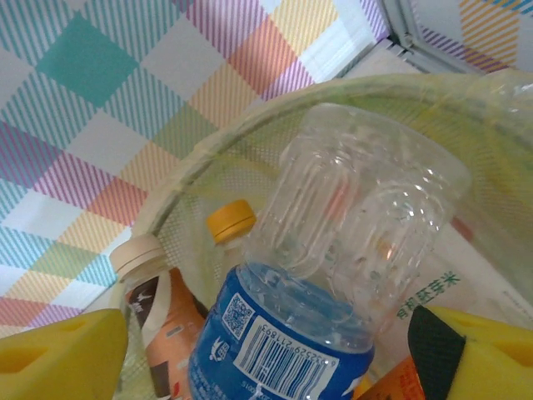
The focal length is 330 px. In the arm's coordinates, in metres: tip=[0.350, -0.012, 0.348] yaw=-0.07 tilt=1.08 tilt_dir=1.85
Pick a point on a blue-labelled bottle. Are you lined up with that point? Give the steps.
Blue-labelled bottle: pixel (291, 350)
Spot straight below the gripper: (317, 336)
Offset right in the image ≈ -0.009 m
Offset up in the image ≈ -0.004 m
Image right, in the arm's axes = (cos(yaw), sin(yaw)) = (cos(-0.07), sin(-0.07)) = (0.998, -0.070)
Image up, in the arm's axes = (-sin(yaw), cos(yaw)) = (0.070, 0.998)
Move = offset right · image right + offset up · image up = -0.009 · (0.998, -0.070) + (-0.004) · (0.070, 0.998) = (-0.009, -0.003) m
New position = tip + move = (0.350, -0.012) + (-0.009, -0.003) = (0.341, -0.015) m
Distance to move = √((-0.009)² + (-0.003)²) = 0.009 m
Lined up (within 0.02 m)? 0.009 < 0.02, so yes
